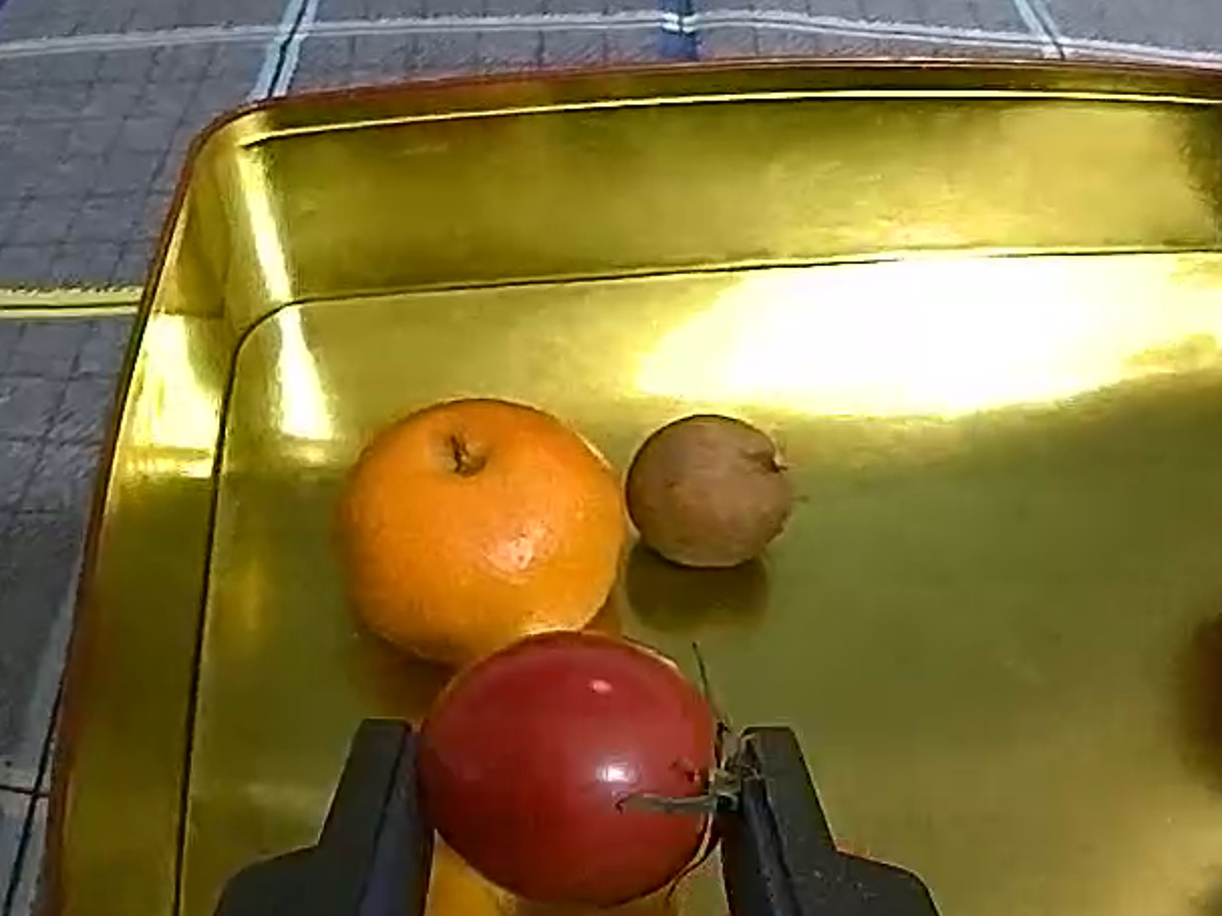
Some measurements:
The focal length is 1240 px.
**Question:** Using column numbers that increase to the right, is the column of the orange at [480, 522] the bigger number compared with the small brown fruit at [715, 496]?
**Answer:** No

**Question:** Numbering them 1 and 2 from the left in this photo, which gets number 1, the small brown fruit at [715, 496] or the orange at [480, 522]?
**Answer:** The orange

